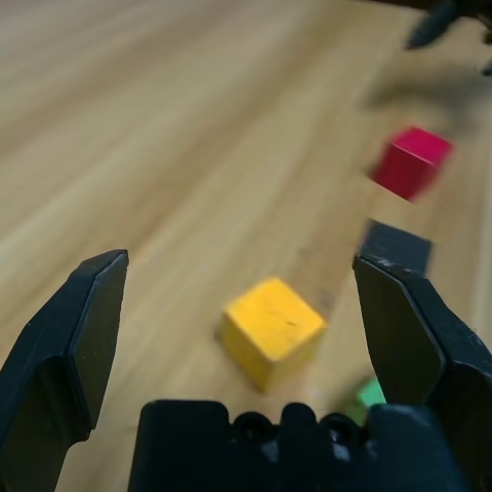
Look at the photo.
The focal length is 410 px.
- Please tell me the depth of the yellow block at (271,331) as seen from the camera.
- Maybe 20.2cm.
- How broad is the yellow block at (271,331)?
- It's about 5.2cm across.
